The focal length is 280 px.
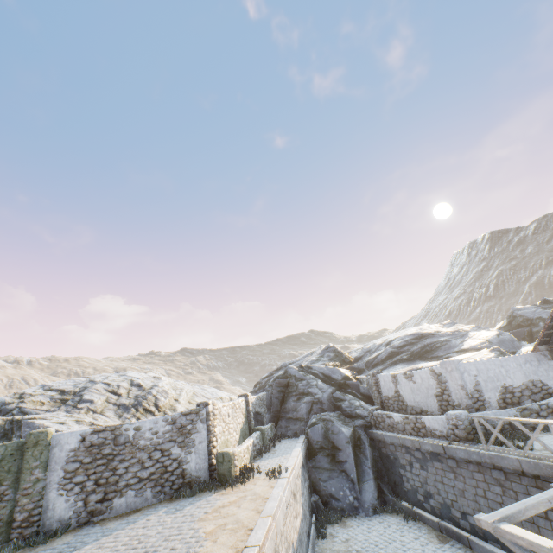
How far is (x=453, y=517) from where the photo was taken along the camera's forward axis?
36.6 feet

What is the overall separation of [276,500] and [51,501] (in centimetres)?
771

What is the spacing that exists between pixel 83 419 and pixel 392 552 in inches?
584

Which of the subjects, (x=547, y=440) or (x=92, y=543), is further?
(x=547, y=440)

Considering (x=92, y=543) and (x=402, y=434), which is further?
(x=402, y=434)

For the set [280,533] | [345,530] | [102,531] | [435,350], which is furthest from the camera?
[435,350]

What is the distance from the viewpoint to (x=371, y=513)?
13.7m

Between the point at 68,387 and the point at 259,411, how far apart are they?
13.5 meters

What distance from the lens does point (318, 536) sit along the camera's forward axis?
40.9ft

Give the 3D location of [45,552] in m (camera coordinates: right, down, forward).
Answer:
(-6.64, 7.93, 7.94)

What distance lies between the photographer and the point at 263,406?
22016 mm

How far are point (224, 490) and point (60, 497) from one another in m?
5.55

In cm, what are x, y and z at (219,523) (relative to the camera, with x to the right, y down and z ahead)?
(-162, 707, 792)

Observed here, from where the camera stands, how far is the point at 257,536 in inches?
260

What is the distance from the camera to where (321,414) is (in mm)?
17859

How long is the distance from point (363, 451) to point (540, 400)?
8896 mm

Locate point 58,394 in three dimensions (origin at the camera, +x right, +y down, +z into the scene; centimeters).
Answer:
(-1449, 783, 1836)

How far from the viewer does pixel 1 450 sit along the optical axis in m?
9.37

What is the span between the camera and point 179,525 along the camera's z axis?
8.20 metres

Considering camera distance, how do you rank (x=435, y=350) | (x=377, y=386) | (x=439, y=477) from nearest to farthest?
(x=439, y=477), (x=377, y=386), (x=435, y=350)

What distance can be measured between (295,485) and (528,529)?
7.65m

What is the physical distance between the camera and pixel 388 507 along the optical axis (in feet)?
45.2

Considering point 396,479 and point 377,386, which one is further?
point 377,386
